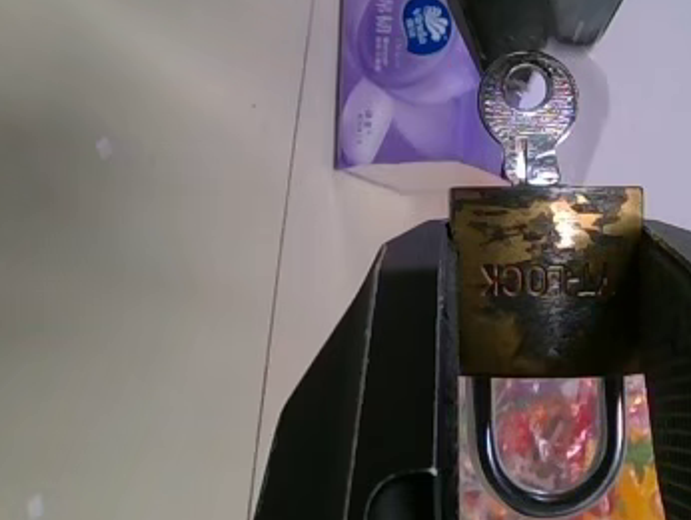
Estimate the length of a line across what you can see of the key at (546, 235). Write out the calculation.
Actual size: about 5.8 cm
Edges: (546, 57), (546, 517)
Apparent size = 517 - 57 = 460 px
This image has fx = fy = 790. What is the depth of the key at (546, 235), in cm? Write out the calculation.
Depth = focal length * actual size / apparent size = 790 * 5.8 / 460 = 10.0 cm
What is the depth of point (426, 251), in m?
0.088
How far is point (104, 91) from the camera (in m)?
0.229
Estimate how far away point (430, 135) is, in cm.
35.7
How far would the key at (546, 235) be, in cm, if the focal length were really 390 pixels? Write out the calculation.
Depth = focal length * actual size / apparent size = 390 * 5.8 / 460 = 4.9 cm
